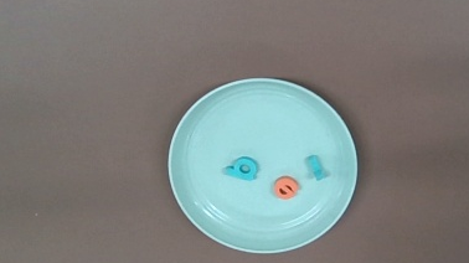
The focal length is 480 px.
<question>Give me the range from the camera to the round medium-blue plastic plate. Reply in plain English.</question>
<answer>Looks like 508 mm.</answer>
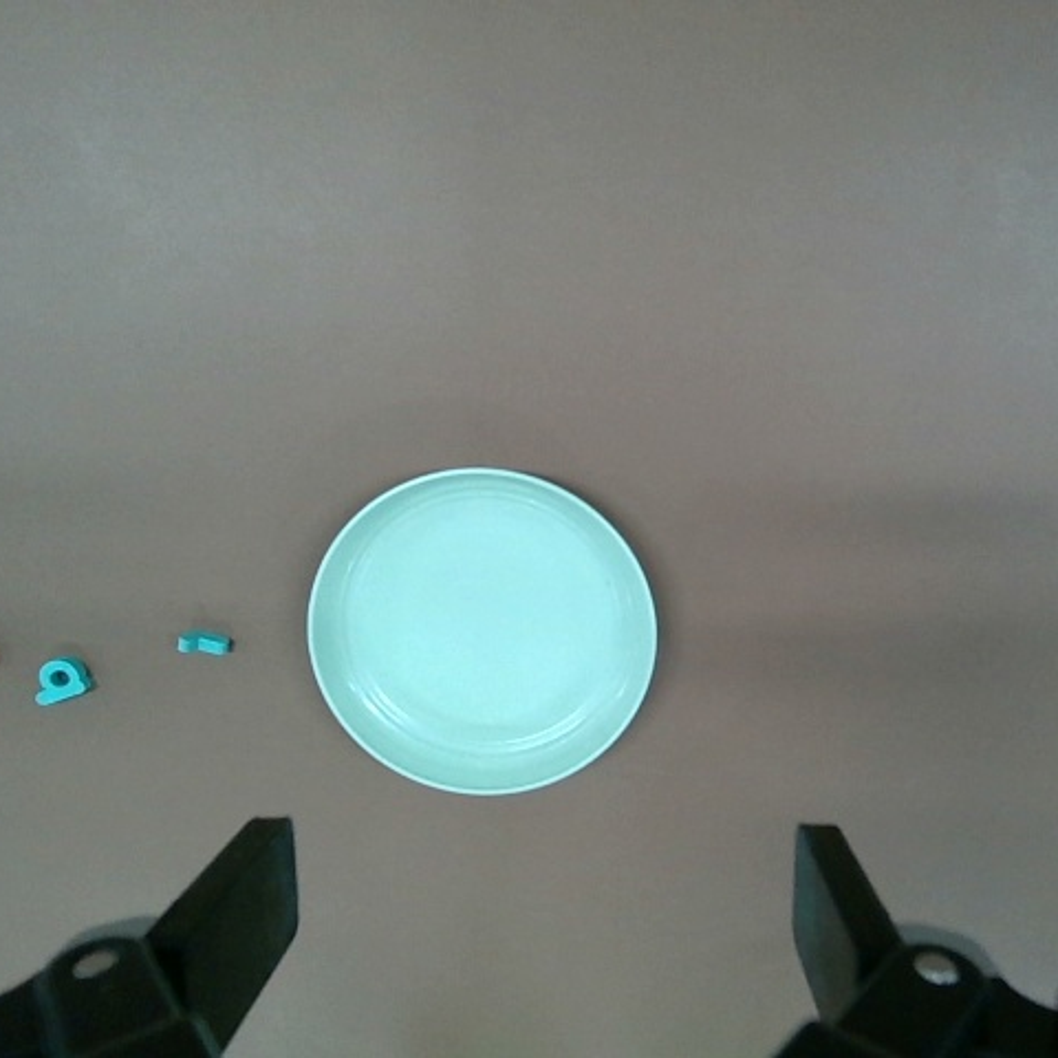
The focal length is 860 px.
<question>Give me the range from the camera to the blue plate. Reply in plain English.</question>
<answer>Looks like 505 mm.</answer>
